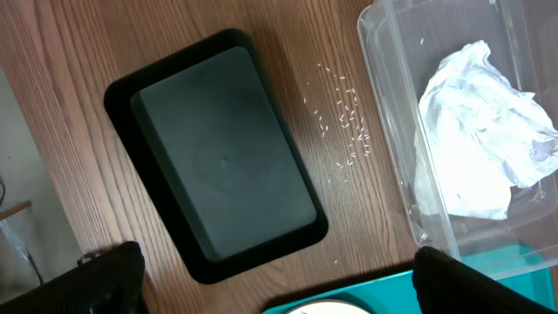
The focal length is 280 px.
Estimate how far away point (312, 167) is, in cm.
37.4
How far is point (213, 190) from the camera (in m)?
0.380
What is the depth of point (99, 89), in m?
0.364
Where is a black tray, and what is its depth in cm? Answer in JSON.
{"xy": [193, 109], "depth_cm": 36.4}
